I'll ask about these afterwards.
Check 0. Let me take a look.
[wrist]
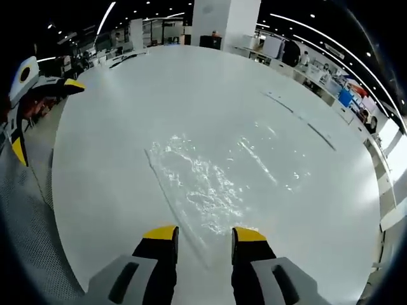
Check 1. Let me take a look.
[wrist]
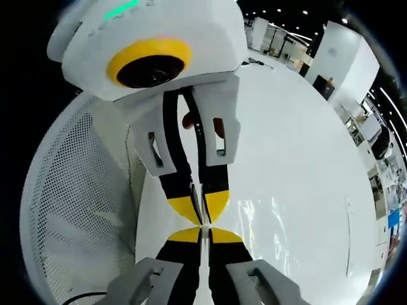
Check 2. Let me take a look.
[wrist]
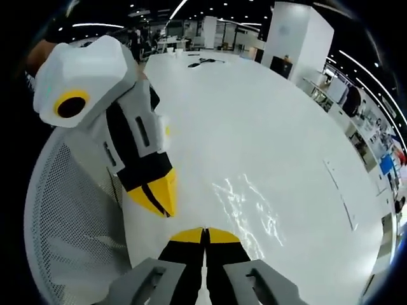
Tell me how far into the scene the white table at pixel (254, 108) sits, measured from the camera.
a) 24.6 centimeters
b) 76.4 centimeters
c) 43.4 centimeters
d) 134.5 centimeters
c
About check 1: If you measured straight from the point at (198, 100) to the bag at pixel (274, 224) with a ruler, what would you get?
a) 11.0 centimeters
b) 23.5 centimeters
b
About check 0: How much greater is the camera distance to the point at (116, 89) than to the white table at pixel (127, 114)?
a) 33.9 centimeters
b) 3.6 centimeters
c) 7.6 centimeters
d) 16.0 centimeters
c
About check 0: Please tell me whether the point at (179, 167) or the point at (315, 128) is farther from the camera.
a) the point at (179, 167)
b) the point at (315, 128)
b
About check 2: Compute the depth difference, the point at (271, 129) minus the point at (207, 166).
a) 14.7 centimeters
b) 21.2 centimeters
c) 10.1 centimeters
c
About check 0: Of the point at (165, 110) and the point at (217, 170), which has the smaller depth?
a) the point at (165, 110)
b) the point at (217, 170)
b
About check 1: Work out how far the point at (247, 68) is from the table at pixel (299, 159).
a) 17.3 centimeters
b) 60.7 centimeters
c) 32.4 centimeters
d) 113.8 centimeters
b
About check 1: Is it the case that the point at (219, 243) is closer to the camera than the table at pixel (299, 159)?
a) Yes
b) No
a
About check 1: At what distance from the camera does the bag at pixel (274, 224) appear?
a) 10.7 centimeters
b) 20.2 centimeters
b
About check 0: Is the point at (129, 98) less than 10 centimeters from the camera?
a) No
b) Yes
a
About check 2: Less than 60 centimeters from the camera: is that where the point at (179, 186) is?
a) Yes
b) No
a
